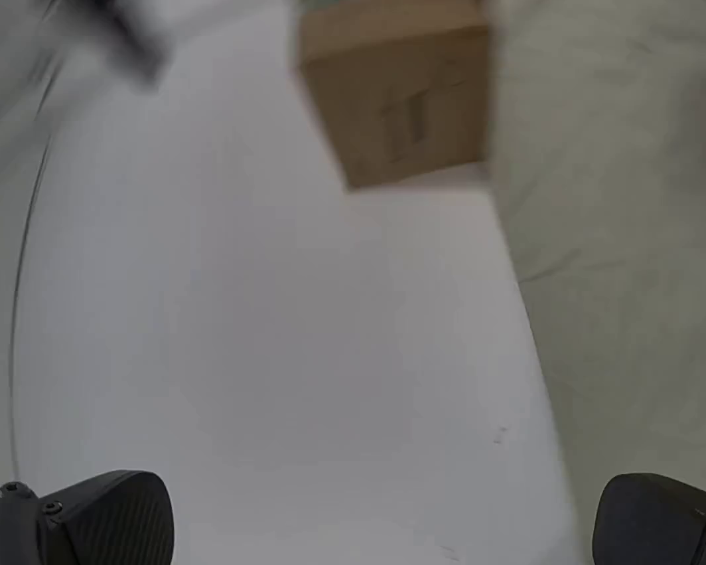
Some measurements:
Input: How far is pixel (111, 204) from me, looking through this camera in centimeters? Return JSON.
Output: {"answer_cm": 164.2}
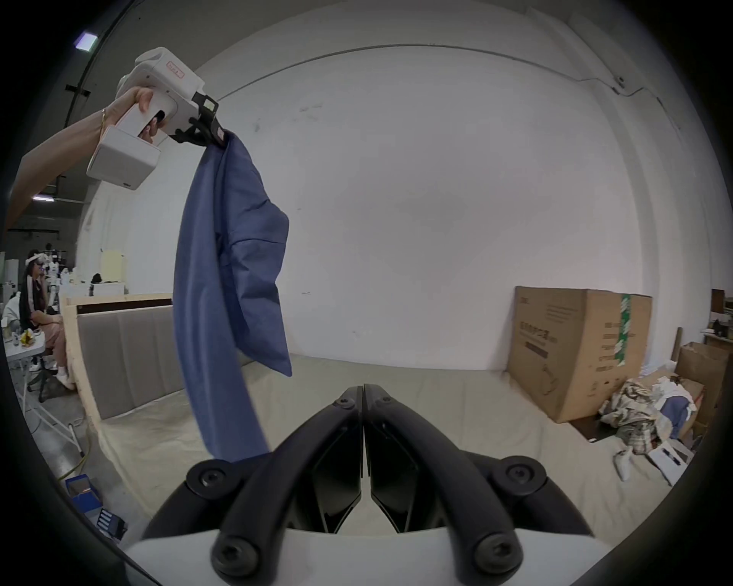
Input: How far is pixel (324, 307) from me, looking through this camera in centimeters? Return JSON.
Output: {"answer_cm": 129.0}
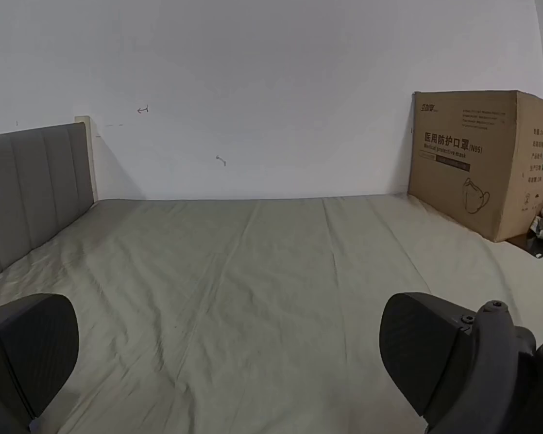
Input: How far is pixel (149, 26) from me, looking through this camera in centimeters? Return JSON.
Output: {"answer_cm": 85.4}
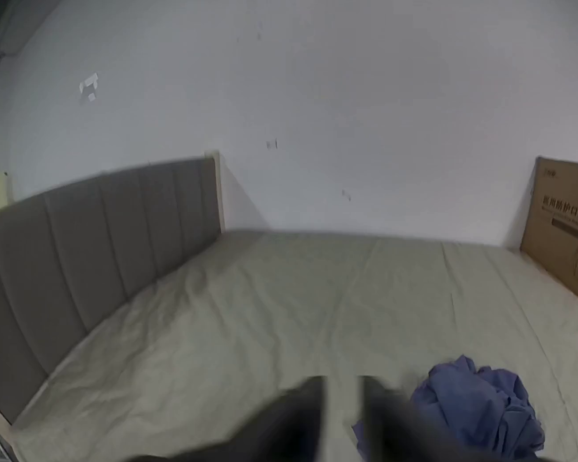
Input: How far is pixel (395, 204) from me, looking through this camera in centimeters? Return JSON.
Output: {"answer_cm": 101.0}
